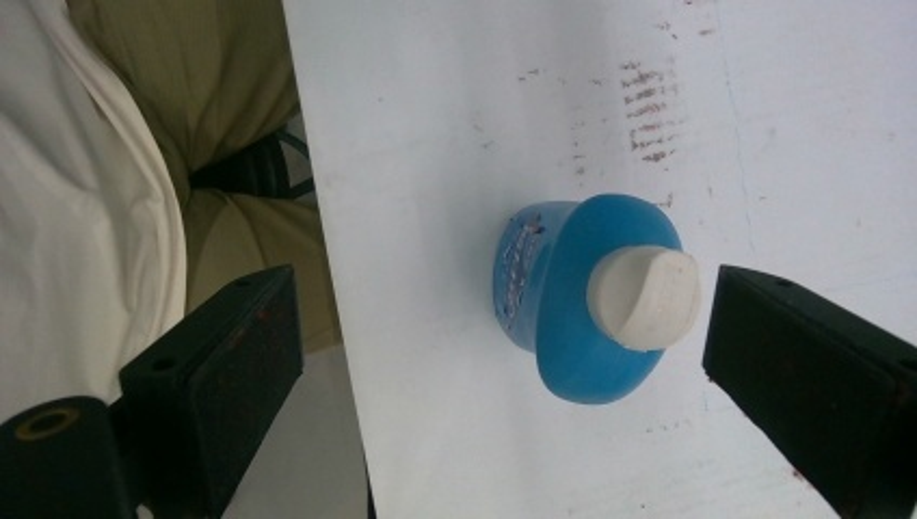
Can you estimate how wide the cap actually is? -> 31 millimeters
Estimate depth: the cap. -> 135 millimeters
